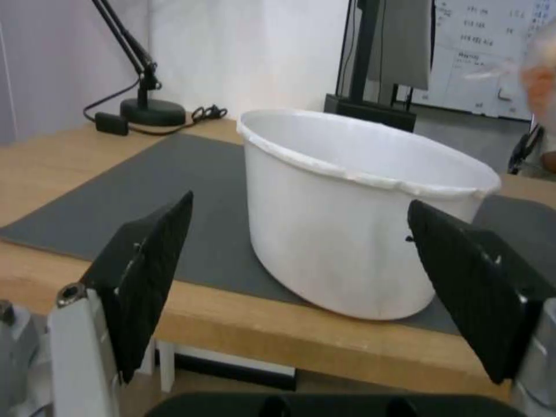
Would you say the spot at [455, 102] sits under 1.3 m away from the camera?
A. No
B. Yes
A.

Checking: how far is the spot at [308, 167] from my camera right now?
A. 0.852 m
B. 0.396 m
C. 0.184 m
C.

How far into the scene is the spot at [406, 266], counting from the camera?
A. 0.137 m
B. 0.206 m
B.

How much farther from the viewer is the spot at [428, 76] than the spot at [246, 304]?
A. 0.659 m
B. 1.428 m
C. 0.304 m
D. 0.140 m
B.

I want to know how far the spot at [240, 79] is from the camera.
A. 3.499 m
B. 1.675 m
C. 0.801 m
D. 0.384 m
C.

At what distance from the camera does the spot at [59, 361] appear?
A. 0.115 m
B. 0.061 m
B.

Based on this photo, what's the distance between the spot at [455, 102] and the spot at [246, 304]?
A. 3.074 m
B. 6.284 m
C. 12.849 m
A.

